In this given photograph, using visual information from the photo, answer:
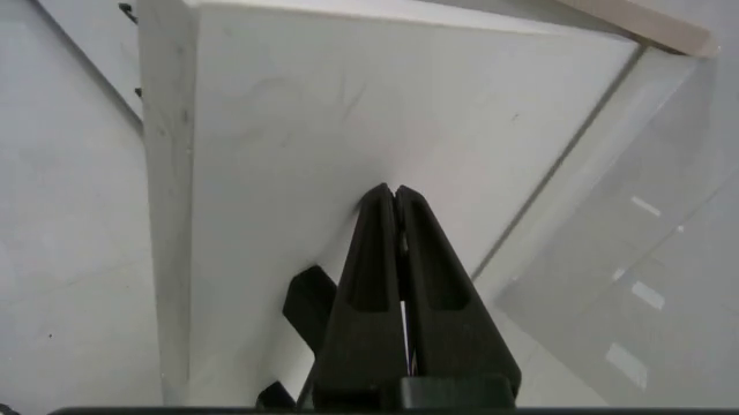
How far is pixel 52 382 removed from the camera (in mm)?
650

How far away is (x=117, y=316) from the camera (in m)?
0.763

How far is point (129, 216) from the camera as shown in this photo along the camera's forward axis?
91.7cm

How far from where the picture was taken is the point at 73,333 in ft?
2.321

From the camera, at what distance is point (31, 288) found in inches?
28.81

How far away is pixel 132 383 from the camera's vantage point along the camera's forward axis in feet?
2.257

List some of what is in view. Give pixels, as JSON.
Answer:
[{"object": "open cupboard door", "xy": [345, 104]}]

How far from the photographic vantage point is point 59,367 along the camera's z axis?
0.670m

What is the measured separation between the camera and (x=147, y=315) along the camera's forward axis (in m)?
0.781
